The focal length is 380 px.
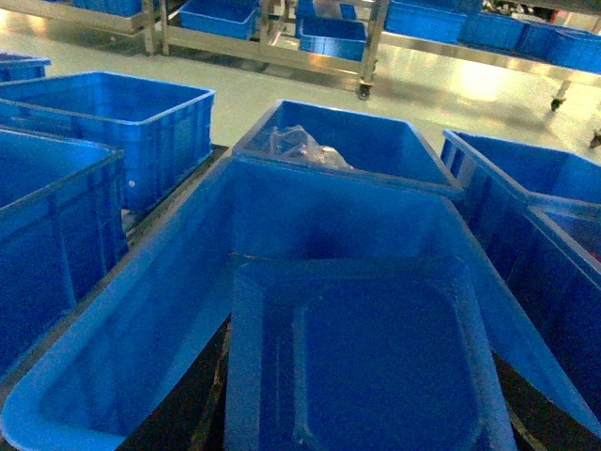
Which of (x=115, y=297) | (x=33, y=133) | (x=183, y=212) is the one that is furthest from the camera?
(x=33, y=133)

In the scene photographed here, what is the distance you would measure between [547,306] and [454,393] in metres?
0.515

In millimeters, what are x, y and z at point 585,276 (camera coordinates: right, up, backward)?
(311, -49, -423)

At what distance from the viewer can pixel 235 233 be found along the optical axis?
1.903 ft

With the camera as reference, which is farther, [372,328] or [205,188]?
[205,188]

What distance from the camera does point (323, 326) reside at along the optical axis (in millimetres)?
64

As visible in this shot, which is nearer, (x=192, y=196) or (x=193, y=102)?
(x=192, y=196)

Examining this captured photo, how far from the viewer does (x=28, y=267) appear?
0.365 metres

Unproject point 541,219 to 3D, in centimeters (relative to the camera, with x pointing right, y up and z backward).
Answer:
(31.3, 1.9, -50.8)

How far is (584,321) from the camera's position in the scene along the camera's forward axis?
16.53 inches

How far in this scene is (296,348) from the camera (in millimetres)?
63

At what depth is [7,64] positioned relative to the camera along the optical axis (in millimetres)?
865

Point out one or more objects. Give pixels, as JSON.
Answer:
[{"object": "empty blue bin", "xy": [311, 211]}]

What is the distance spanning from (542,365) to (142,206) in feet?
2.052

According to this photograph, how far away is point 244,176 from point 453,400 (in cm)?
50.6

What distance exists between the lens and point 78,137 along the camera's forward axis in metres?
0.601

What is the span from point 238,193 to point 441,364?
1.676 ft

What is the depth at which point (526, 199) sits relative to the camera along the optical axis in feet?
1.819
